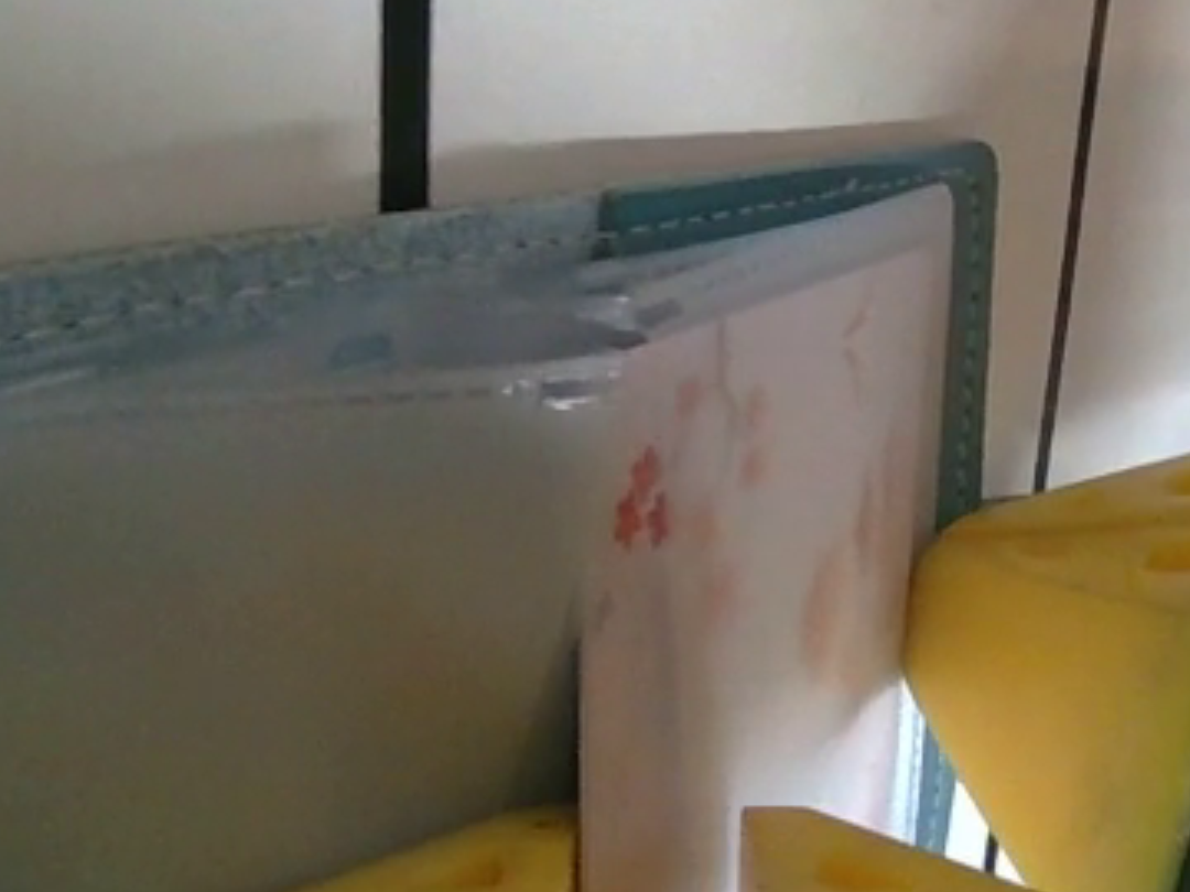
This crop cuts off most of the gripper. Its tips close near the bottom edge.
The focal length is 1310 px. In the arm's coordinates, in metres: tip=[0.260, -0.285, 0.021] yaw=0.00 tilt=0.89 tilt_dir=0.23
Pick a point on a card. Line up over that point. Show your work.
Card: at (732, 546)
Going straight down, the gripper lands at: (644, 858)
Error right in the image ~ 0.013 m
Error up in the image ~ 0.019 m
Image right, in the arm's axes = (cos(yaw), sin(yaw)) = (cos(0.00), sin(0.00)) = (1.000, 0.000)
Image up, in the arm's axes = (-sin(yaw), cos(yaw)) = (0.000, 1.000)
Move = error right * image right + error up * image up = 0.013 * (1.000, 0.000) + 0.019 * (0.000, 1.000) = (0.013, 0.019) m
Goal = tip + move = (0.260, -0.285) + (0.013, 0.019) = (0.273, -0.266) m
Length of the move = sqrt(0.013**2 + 0.019**2) = 0.023 m
Lined up to begin with (within 0.02 m)? 0.023 >= 0.02, so no
